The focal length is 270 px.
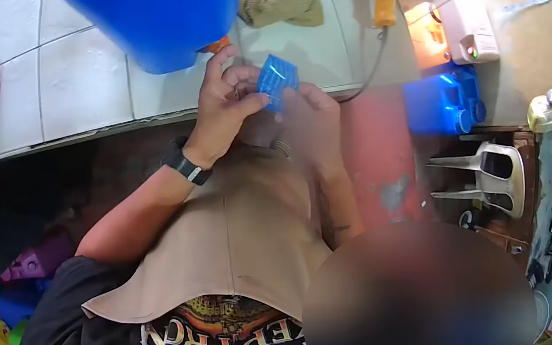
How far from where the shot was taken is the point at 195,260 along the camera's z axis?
23.9 centimetres

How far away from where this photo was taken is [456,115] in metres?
1.181

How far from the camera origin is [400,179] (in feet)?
5.361

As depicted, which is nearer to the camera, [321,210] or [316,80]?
[321,210]

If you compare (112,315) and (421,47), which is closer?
(112,315)

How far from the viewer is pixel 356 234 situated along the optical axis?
15.43 inches

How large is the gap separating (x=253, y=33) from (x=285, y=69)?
149 millimetres

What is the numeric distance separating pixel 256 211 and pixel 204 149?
0.383 feet

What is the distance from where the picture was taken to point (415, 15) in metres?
1.219

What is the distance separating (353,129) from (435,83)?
1.744 feet

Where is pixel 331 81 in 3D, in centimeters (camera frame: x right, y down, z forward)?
(10.6, -16.6, 48.0)

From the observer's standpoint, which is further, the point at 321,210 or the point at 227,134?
the point at 321,210

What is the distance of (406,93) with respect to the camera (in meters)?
1.401

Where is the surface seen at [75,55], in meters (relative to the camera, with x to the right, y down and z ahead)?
(-0.368, -0.213, 0.371)

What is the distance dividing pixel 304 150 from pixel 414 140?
1.490 metres

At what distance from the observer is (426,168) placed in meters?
1.644

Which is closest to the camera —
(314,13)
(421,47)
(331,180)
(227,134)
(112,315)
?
(112,315)

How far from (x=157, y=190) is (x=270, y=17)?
33.9 cm

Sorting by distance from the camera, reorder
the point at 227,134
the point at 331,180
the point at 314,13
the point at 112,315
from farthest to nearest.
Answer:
1. the point at 314,13
2. the point at 331,180
3. the point at 227,134
4. the point at 112,315

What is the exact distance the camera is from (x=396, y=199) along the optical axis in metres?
1.644

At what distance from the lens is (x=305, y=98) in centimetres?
35.9

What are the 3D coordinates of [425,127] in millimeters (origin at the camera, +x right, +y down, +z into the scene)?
(865, -236, 1389)

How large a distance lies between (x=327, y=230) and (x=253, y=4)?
39.2 cm
